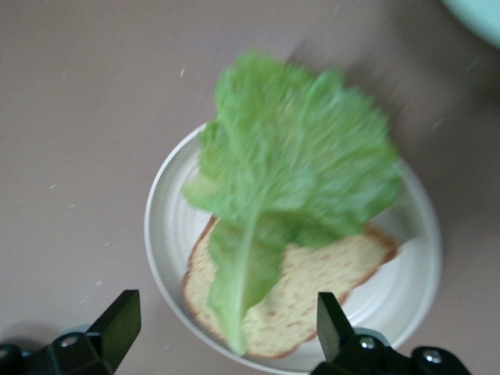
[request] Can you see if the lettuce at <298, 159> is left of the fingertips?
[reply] Nope.
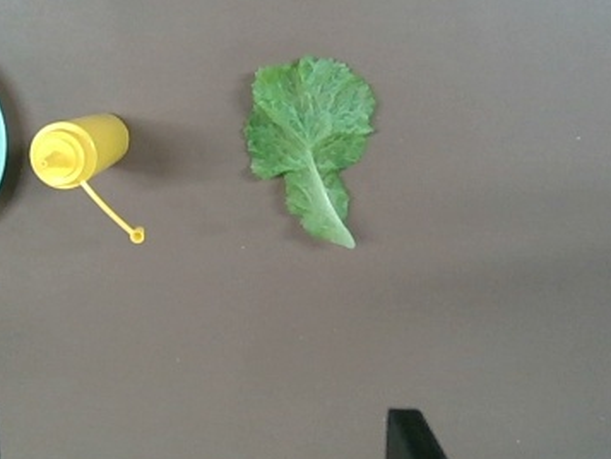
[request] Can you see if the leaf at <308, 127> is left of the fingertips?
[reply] Nope.
